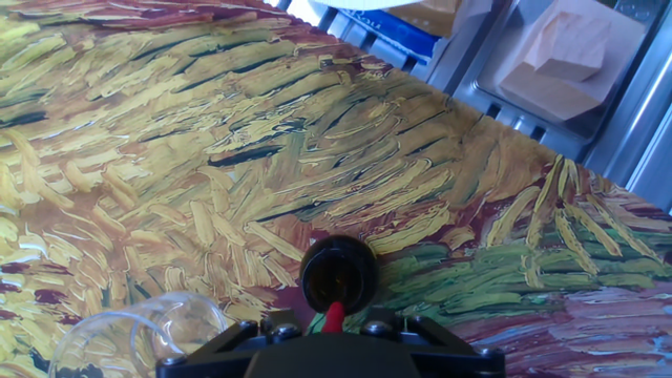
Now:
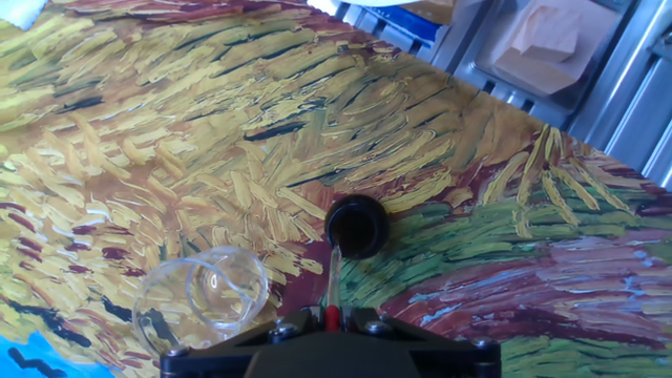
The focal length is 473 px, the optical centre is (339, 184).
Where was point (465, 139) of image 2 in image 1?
[466, 169]
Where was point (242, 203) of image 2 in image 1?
[202, 239]
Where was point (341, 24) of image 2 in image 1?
[325, 36]
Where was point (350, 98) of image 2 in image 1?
[333, 119]
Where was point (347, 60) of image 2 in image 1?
[330, 76]
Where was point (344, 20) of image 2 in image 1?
[329, 32]
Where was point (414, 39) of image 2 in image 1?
[408, 54]
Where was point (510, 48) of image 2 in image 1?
[522, 64]
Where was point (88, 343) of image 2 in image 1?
out of view
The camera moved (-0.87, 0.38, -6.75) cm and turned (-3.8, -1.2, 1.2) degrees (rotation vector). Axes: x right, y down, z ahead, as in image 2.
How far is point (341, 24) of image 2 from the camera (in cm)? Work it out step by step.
Match in image 1: (325, 36)
Lens distortion: small
Without the rotation = (325, 36) rotated by (3.8, 1.2, -1.2) degrees = (331, 1)
Parallax in y = 1 - 24 = -23 px
Pixels from centre = 1 - 184 = -183 px
Depth = (focal length * move down - pixels from centre * move ahead) / parallax = (473 * 0.38 - (-183) * (-6.75)) / (-23) = (179.74 - 1235.25) / (-23) = -1055.51 / (-23) = 45.9 cm
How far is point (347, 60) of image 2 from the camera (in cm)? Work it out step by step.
Match in image 1: (330, 76)
Lens distortion: small
Without the rotation = (330, 76) rotated by (3.8, 1.2, -1.2) degrees = (337, 43)
Parallax in y = 43 - 60 = -17 px
Pixels from centre = 43 - 184 = -141 px
Depth = (focal length * move down - pixels from centre * move ahead) / parallax = (473 * 0.38 - (-141) * (-6.75)) / (-17) = (179.74 - 951.75) / (-17) = -772.01 / (-17) = 45.4 cm
